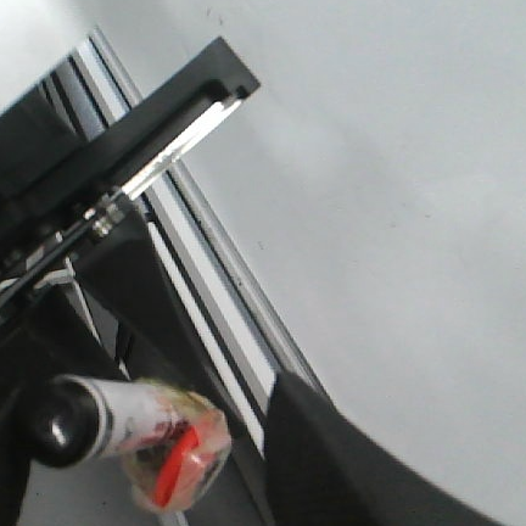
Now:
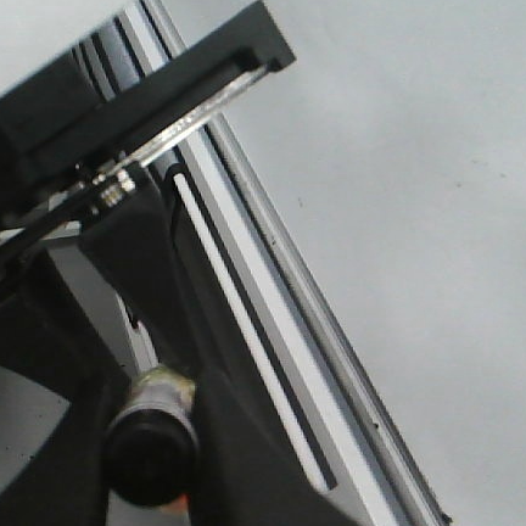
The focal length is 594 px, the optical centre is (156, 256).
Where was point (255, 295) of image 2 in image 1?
[226, 334]
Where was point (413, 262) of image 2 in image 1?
[362, 296]
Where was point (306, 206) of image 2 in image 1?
[266, 248]
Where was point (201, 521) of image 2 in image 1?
on the gripper
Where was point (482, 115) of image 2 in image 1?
[406, 164]
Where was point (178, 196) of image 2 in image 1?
[150, 243]
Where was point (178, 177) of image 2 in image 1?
[150, 225]
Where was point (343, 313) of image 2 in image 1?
[307, 346]
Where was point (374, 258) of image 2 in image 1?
[329, 294]
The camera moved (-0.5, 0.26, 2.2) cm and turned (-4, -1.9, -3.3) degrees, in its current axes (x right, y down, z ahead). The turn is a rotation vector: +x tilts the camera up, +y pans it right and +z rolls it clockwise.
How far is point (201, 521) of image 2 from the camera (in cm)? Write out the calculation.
Same point in image 1: it moves with the camera, so can't triangulate
Estimated depth ≈ 9.3 cm
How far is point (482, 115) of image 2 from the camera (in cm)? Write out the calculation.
Same point in image 1: (406, 164)
Lens distortion: small
Corrected for the turn = (406, 164) rotated by (4, 1.9, 3.3) degrees = (439, 135)
Shift in x = 439 − 482 = -43 px
Pixels from centre = 439 − 156 = 283 px
Depth = (focal length × move right − pixels from centre × move ahead) / shift = (594 × (-0.5) − 283 × 2.2) / (-43) = (-297 − 622.6) / (-43) = -919.6 / (-43) = 21.4 cm
